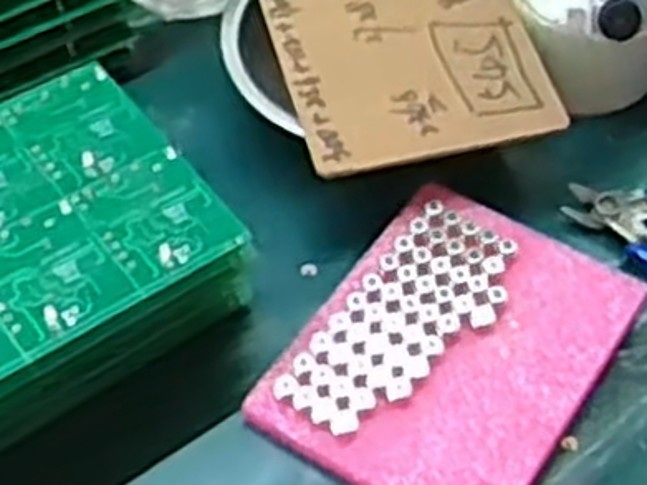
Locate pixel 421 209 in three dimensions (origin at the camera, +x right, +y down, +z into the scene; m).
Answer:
(0.043, -0.014, 0.514)

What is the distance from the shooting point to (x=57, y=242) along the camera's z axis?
1.407 feet

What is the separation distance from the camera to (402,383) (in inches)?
18.03

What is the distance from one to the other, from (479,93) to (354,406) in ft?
0.517

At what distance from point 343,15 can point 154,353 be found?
0.185m

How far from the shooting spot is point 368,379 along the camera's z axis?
18.08 inches

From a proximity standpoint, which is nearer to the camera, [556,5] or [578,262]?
[578,262]

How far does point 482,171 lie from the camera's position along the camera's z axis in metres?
0.587

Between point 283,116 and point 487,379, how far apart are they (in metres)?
0.145

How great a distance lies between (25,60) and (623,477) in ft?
1.052

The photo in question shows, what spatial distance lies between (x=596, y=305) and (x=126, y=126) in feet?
0.666

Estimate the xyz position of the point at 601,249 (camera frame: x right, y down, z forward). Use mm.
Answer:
(124, 3, 521)

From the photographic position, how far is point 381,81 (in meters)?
0.529

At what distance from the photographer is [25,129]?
0.463 m

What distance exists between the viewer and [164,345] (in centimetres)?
46.9

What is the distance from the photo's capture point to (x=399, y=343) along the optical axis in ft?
1.536

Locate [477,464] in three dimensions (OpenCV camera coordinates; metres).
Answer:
(0.059, 0.084, 0.440)

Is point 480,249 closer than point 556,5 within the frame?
Yes

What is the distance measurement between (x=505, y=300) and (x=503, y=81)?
10.7 cm

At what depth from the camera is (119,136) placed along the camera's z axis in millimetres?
461
